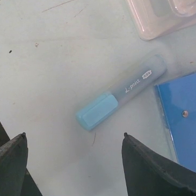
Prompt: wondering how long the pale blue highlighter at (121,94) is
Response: Roughly 4.7 inches

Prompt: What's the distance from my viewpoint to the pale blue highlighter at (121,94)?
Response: Roughly 9.8 inches

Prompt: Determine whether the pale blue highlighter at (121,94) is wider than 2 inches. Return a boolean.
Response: False

